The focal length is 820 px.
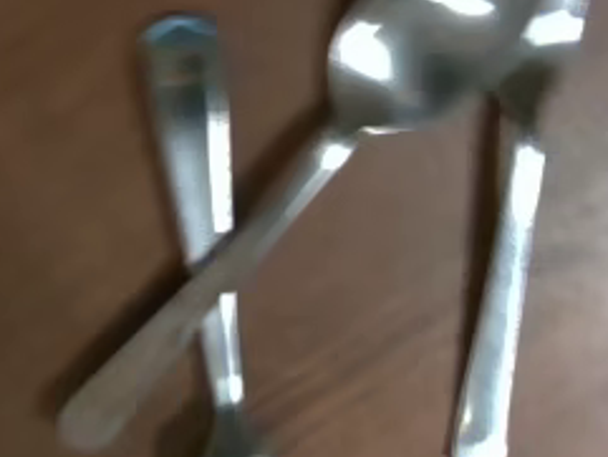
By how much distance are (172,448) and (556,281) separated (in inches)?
5.22

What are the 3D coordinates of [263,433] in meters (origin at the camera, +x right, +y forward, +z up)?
(-0.014, 0.266, -0.066)

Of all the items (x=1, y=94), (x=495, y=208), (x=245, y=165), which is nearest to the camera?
(x=1, y=94)

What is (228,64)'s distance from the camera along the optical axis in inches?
8.78

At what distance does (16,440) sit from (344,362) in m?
0.11

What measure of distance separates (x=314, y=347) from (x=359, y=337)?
0.048ft

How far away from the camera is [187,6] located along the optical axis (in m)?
0.21

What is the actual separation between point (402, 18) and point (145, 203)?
0.09m

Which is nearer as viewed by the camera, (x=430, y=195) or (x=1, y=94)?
(x=1, y=94)

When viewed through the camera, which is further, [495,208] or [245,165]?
[495,208]

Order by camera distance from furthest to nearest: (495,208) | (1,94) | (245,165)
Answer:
(495,208) → (245,165) → (1,94)

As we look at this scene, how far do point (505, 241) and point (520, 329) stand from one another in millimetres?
33

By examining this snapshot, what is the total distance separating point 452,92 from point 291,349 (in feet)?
0.30

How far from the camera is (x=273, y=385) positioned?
26.0cm

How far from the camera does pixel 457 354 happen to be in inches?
10.64

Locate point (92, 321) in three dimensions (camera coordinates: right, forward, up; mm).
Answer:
(-64, 240, -28)

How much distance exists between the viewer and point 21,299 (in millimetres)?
233

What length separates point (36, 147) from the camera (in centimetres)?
21.9

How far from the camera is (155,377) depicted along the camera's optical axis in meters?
0.25

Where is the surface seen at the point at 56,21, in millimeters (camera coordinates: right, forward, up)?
(-65, 209, 55)

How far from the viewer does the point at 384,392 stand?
0.884 ft

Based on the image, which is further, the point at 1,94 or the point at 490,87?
the point at 490,87

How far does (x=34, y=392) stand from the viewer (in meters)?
0.24
